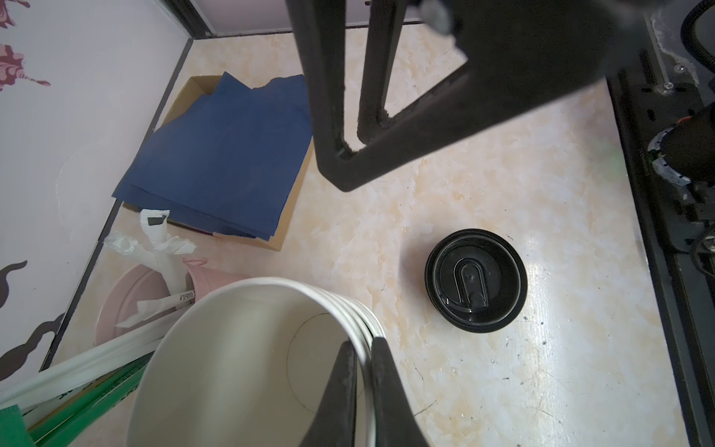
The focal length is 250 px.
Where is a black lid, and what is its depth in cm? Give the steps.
Location: (475, 273)
Edge pixels: (442, 314), (511, 246)
Size in the image = √((511 − 442)² + (314 − 246)²) = 97 px
True size ≈ 9.0 cm
Depth = focal length × true size / size in the image = 250 × 9.0 / 97 = 23.2 cm
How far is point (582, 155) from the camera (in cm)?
31.3
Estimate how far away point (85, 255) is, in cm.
40.3
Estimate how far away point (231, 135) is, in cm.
33.4
